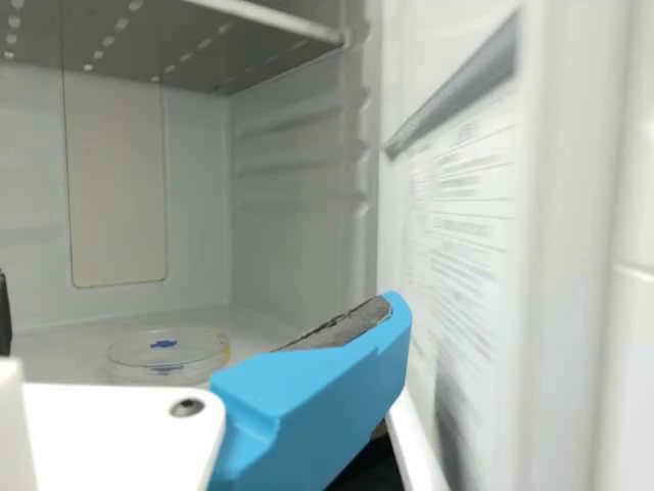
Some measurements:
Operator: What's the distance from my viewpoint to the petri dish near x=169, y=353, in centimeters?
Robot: About 38.0cm
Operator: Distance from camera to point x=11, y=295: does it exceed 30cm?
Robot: Yes
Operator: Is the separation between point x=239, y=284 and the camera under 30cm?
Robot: No
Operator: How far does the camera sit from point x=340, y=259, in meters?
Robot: About 0.409m
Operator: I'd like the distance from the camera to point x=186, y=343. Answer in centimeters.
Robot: About 39.6cm
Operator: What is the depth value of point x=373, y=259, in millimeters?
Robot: About 382mm
